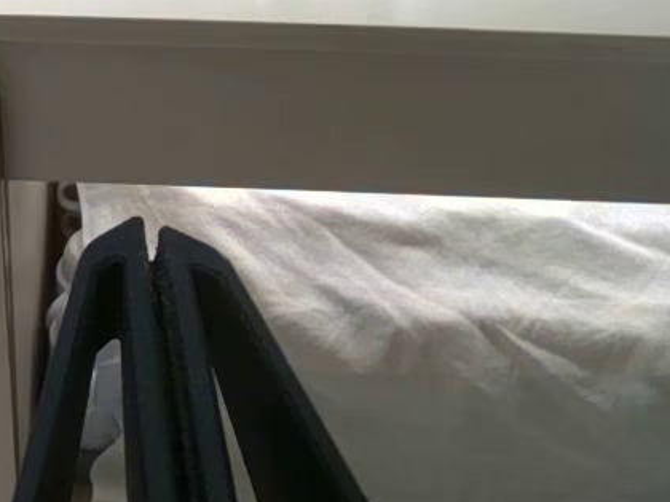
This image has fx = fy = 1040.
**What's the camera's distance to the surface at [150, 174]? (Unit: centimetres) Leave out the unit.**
57.1

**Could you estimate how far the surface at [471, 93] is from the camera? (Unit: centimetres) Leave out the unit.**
56.2

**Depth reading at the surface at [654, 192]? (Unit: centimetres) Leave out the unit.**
62.4

